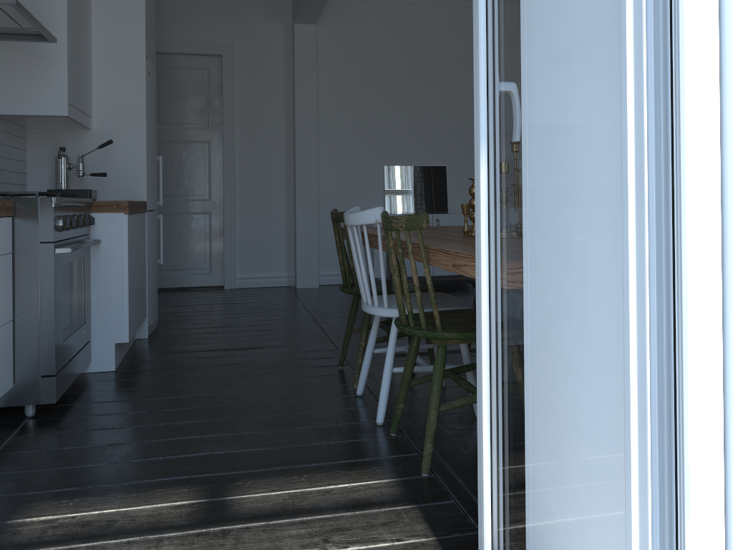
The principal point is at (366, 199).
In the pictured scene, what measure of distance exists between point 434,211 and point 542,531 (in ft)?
27.7

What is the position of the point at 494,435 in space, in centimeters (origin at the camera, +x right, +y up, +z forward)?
(127, -235, 628)

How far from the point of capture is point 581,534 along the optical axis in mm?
12480

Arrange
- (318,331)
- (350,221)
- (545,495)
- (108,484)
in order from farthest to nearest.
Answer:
(545,495) > (318,331) > (350,221) > (108,484)

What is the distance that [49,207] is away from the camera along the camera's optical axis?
2.54 m

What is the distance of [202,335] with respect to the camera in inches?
162

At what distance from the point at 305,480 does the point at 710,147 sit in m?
1.64

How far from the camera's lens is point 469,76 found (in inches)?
273

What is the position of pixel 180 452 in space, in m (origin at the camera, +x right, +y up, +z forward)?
(-0.64, -0.87, 2.17)

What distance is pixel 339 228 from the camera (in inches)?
119

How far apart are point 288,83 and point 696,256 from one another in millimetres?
6015

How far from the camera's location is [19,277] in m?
2.52

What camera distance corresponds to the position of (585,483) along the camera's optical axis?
13039 millimetres

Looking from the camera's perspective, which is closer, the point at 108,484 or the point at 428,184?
the point at 108,484

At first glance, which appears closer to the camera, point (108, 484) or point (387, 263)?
point (108, 484)

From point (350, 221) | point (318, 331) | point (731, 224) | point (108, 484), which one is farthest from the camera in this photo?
point (318, 331)

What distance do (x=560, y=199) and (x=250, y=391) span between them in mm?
12694

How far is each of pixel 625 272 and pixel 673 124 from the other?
198 mm

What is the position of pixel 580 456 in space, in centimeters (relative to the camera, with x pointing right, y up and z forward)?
(450, -539, 1324)

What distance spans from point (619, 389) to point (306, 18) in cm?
1179

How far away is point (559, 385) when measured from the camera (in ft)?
44.5

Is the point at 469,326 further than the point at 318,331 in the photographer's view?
No

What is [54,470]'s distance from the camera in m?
2.04
